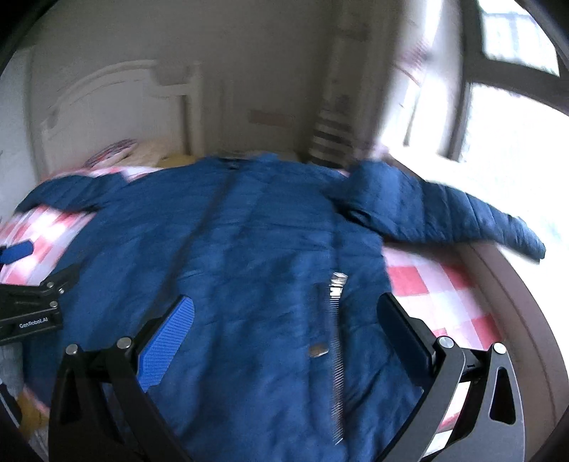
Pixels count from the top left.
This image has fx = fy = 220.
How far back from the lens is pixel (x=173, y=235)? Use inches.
The distance from the camera to pixel (x=173, y=235) is 11.9 in.
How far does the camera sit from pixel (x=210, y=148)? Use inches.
Seen from the camera, pixel (x=210, y=148) lies at a depth of 46.8 in.
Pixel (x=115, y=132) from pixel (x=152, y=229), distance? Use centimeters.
Going straight from pixel (x=115, y=132) to pixel (x=152, y=229) covers 133.0 cm.
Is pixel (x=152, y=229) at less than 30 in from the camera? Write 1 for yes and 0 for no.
1
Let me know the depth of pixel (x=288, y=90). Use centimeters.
In this image, the depth of pixel (x=288, y=90) is roughly 103.7 cm.
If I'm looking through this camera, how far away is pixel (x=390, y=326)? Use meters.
The distance from the camera to pixel (x=390, y=326) is 0.086 m.
